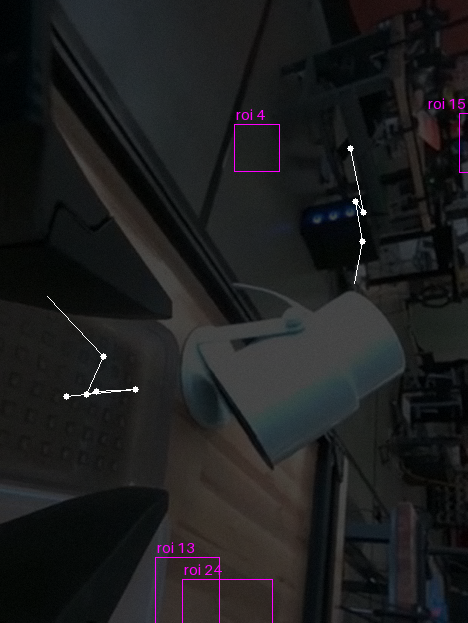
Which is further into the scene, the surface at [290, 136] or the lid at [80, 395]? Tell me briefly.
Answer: The surface at [290, 136] is the more distant one.
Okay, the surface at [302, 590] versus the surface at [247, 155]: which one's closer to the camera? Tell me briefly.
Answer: The surface at [302, 590] is closer.
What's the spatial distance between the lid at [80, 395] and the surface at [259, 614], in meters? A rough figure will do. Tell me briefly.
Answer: That's roughly 0.4 metres.
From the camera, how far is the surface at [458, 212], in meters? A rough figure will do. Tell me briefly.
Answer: Its depth is about 4.5 metres.
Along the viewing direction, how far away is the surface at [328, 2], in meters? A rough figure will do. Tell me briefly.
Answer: Around 5.2 metres.
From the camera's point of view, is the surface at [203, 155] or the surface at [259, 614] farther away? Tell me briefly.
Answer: The surface at [203, 155] is further.
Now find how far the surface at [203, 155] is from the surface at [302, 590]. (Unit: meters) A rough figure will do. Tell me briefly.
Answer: Roughly 2.4 metres in a straight line.
